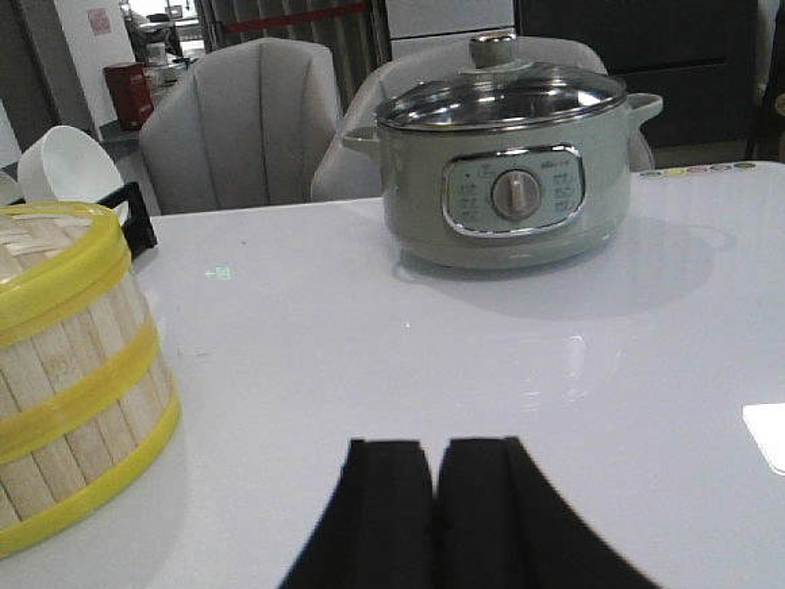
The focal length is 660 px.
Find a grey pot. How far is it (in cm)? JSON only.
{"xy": [504, 169], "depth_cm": 54.2}
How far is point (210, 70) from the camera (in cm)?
149.9
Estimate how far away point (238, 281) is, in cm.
67.3
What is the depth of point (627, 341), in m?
0.485
